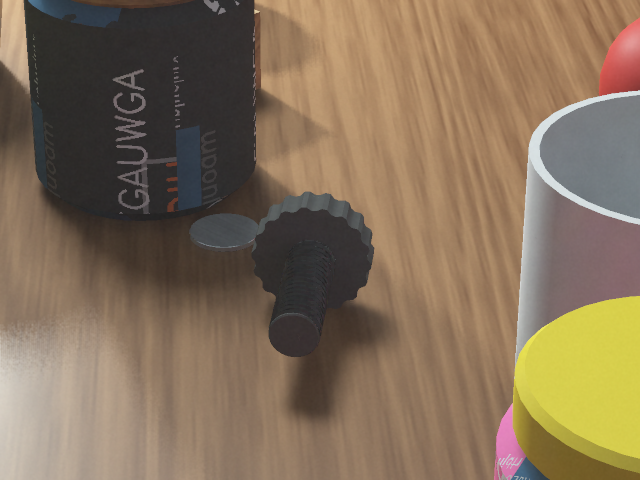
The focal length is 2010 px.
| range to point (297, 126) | 765 millimetres. |
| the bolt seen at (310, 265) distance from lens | 621 millimetres. |
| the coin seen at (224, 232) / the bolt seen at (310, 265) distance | 75 millimetres. |
